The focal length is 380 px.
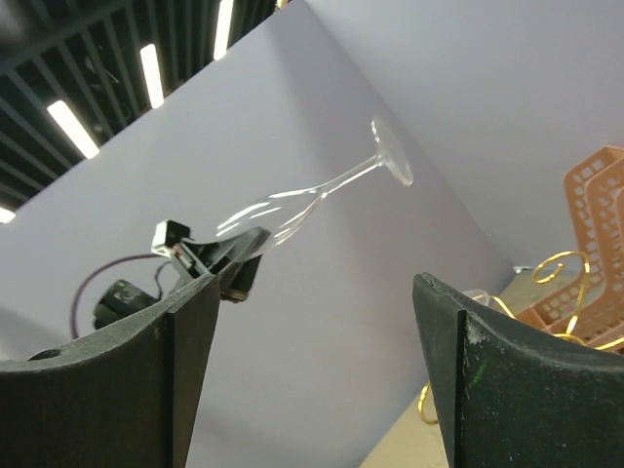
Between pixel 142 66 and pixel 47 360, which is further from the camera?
pixel 142 66

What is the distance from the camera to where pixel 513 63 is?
66.8 cm

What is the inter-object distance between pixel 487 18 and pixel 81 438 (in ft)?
2.572

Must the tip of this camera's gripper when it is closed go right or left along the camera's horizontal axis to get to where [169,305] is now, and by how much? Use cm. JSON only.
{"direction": "left", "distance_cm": 4.1}

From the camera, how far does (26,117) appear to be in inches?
89.39

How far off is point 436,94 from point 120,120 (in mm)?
2904

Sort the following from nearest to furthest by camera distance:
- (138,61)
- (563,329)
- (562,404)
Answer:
(562,404) < (563,329) < (138,61)

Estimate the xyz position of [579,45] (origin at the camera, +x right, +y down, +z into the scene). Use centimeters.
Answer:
(39.6, -29.4, 57.3)

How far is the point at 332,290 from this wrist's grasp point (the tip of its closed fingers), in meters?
0.779

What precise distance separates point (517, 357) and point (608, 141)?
750 millimetres

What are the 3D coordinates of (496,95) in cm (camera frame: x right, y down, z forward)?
(34.6, -28.0, 73.6)

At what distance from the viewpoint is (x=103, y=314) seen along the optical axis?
18.08 inches

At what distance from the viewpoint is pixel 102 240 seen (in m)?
0.812

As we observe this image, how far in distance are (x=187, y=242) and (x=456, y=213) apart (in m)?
0.766

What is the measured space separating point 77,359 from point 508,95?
82.0 cm

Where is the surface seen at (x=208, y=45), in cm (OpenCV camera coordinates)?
(-87.2, -153.2, 299.9)

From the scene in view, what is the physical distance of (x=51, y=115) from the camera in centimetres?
238.0

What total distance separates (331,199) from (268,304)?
0.961ft

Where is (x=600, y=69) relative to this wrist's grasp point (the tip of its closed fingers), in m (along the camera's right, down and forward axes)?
(0.429, -0.274, 0.425)

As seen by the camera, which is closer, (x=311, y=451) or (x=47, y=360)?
(x=47, y=360)

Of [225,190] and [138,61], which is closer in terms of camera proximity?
[225,190]

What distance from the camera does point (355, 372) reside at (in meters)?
0.916

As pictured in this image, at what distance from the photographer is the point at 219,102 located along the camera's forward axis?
88.5cm

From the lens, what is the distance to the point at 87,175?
81.1 centimetres

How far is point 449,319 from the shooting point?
108 mm

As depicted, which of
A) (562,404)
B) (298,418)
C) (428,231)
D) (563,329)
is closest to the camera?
(562,404)

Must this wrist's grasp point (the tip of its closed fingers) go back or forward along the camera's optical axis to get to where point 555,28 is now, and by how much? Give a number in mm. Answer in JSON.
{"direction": "forward", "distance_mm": 432}
